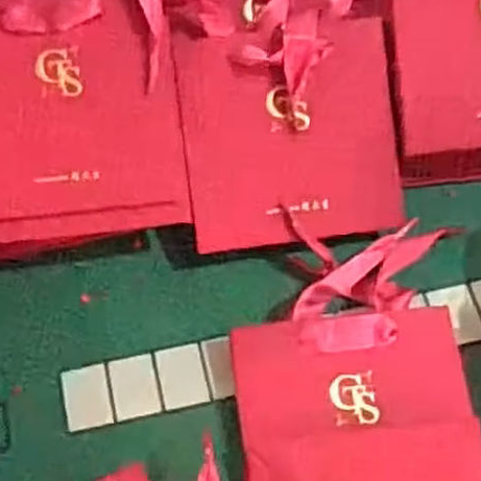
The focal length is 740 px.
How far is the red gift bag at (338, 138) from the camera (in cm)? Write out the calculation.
Opposite edges: (257, 35), (284, 244)
True size ≈ 13.9 cm
Size in pixels = √((284 − 257)² + (244 − 35)²) = 211 px
Distance = focal length × true size / size in pixels = 740 × 13.9 / 211 = 48.7 cm
